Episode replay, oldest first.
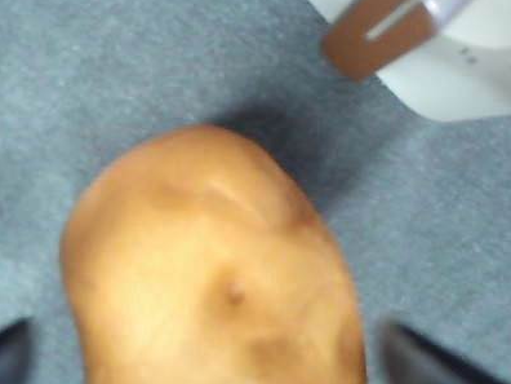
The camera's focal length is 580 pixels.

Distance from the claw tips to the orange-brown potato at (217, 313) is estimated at 33 mm.
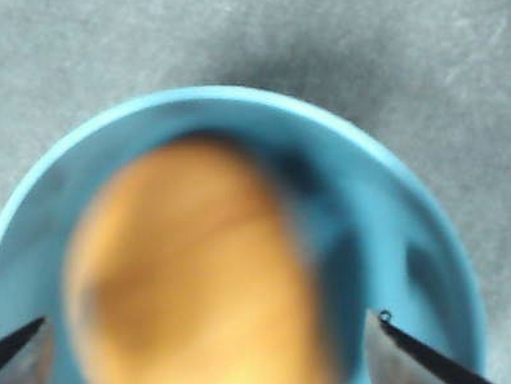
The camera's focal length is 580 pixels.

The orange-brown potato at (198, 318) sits 5 mm from the gripper's fingertips.
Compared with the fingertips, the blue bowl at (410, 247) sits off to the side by 49 mm to the right.
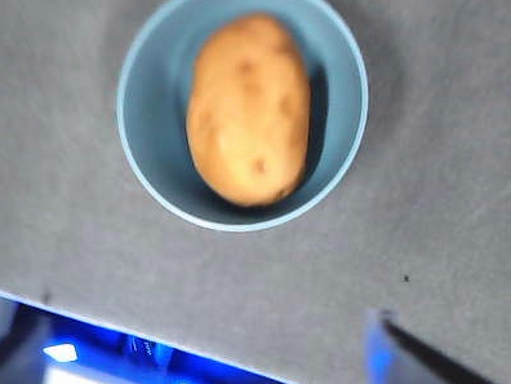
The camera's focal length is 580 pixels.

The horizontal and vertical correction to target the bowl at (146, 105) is 35 mm to the left and 18 mm up.
